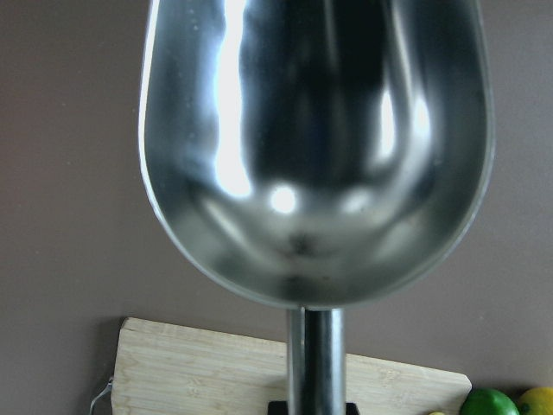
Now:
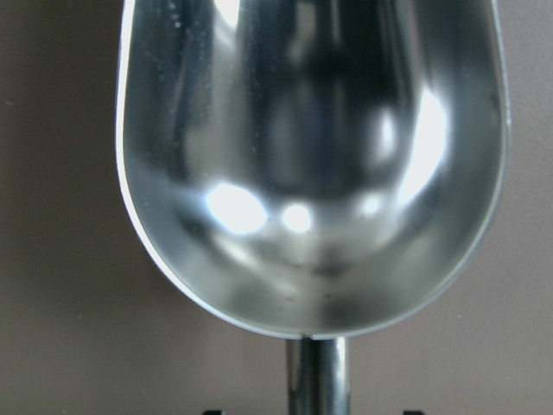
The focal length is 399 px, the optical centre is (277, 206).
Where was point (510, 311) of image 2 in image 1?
[407, 301]
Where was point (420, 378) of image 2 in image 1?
[359, 321]
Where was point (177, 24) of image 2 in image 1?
moved
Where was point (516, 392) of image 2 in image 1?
[400, 341]
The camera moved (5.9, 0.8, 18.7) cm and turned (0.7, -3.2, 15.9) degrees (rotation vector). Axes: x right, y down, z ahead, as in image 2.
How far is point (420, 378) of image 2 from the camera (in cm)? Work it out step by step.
Match in image 1: (359, 321)
Lens distortion: small
Without the rotation = (359, 321) rotated by (-0.7, 3.2, -15.9) degrees = (412, 298)
Disparity in y = 298 - 378 = -80 px
Pixels from centre = 298 - 206 = 92 px
Depth = (focal length * move down - pixels from centre * move ahead) / disparity = (399 * 0.8 - 92 * 18.7) / (-80) = (319.2 - 1720.4) / (-80) = -1401.2 / (-80) = 17.5 cm
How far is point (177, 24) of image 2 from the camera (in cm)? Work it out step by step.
Match in image 1: it moved, so can't triangulate
Depth by eye ~ 11.6 cm
